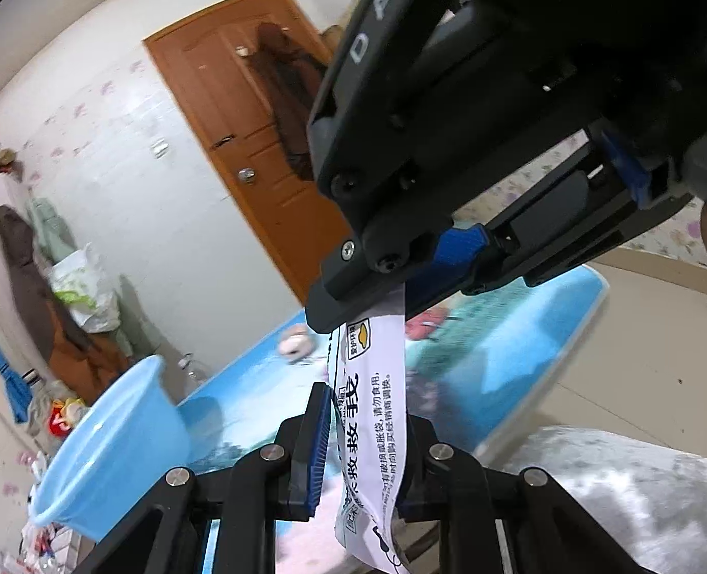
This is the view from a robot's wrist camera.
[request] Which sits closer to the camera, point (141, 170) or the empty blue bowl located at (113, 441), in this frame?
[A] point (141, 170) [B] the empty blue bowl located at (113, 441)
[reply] [B] the empty blue bowl located at (113, 441)
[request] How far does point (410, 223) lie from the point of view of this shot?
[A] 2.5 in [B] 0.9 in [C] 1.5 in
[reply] [A] 2.5 in
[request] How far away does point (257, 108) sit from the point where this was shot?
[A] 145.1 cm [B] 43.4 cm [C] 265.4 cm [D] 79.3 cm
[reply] [A] 145.1 cm
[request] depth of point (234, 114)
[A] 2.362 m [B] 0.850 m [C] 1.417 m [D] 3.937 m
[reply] [C] 1.417 m
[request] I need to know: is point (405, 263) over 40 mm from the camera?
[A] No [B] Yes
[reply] [B] Yes
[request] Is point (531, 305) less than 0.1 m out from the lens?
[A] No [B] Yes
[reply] [A] No
